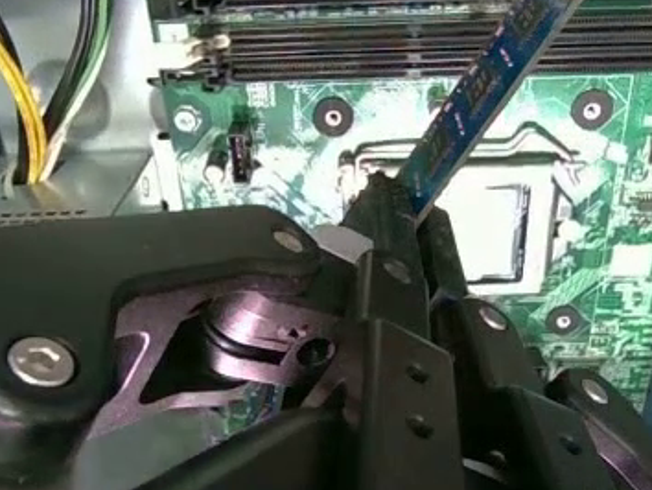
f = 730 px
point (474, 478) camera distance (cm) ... 9.3
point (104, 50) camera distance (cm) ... 20.8
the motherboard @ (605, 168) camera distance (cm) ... 22.1
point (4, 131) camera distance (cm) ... 23.9
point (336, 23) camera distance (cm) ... 20.1
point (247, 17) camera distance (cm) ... 20.3
